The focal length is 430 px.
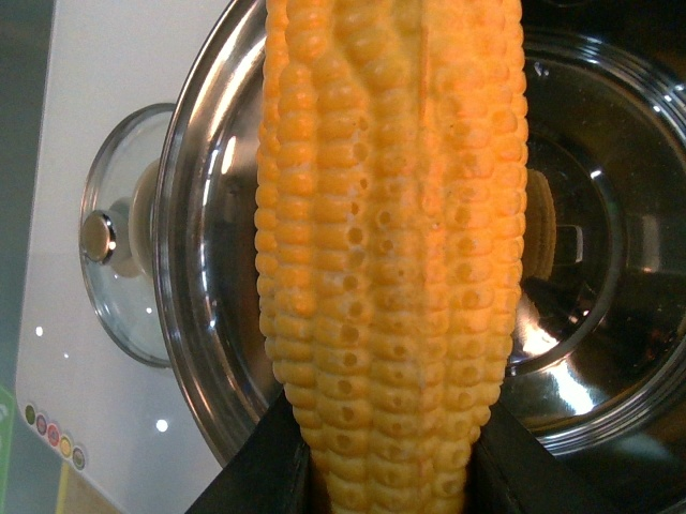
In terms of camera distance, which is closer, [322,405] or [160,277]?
[322,405]

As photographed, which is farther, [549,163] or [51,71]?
[51,71]

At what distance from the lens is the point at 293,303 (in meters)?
0.07

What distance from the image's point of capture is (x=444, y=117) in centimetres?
6.0

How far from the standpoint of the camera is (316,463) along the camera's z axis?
0.07m

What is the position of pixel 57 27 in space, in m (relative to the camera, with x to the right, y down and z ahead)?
(-0.312, -0.257, 0.463)

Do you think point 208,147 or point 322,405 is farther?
point 208,147

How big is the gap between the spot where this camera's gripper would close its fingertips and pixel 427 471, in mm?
37

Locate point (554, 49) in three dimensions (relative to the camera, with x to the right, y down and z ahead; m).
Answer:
(0.092, -0.092, 0.183)

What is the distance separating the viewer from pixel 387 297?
2.43 inches

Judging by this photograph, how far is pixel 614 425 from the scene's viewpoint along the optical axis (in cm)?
18.3

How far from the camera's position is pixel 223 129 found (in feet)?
0.56

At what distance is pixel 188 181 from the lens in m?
0.17

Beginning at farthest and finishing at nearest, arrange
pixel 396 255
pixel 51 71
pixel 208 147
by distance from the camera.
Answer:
pixel 51 71
pixel 208 147
pixel 396 255

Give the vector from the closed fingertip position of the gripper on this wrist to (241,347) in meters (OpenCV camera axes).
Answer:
(-0.051, 0.014, 0.082)

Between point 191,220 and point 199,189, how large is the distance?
1.4 centimetres

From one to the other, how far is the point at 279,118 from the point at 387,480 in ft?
0.19

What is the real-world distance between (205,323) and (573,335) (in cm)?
17.2

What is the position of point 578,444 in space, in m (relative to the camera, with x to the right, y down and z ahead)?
(0.102, 0.080, 0.184)

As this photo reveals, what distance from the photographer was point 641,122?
7.07 inches

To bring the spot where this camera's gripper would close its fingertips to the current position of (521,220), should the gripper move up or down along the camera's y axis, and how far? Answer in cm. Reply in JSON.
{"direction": "up", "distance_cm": 2.9}

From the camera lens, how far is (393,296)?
6.1 centimetres

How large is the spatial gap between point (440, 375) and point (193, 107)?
0.483 ft

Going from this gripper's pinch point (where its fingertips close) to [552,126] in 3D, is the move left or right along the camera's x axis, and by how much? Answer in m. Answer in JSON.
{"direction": "right", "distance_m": 0.092}

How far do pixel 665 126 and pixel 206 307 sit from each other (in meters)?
0.21

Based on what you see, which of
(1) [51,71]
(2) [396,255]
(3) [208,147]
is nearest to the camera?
(2) [396,255]
